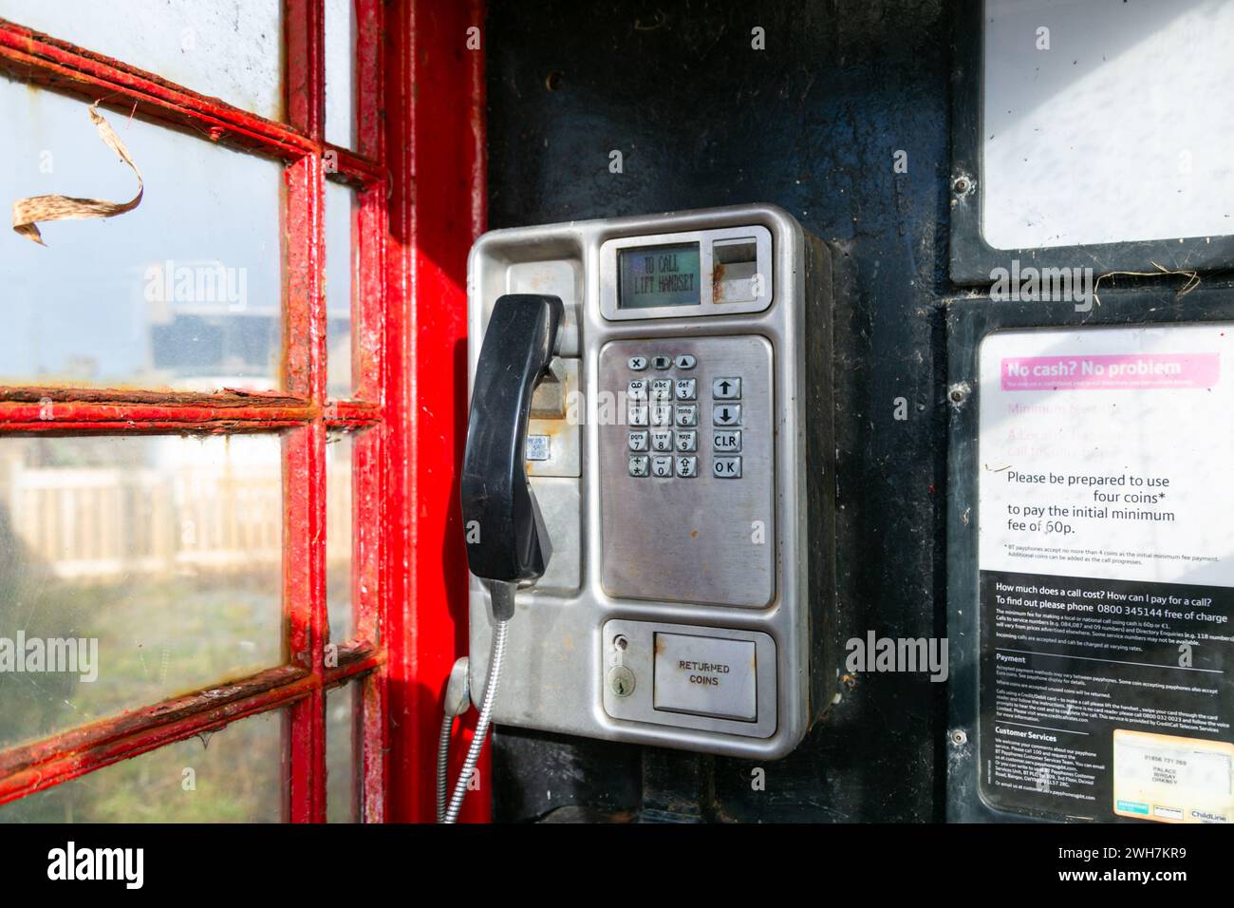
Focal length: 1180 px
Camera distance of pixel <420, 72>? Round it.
about 1.03 m
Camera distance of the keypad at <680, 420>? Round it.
about 0.92 m
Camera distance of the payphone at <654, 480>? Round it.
about 0.93 m
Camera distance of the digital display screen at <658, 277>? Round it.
about 0.93 m
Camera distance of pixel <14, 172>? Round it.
about 0.73 m
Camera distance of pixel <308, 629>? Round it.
about 0.91 m
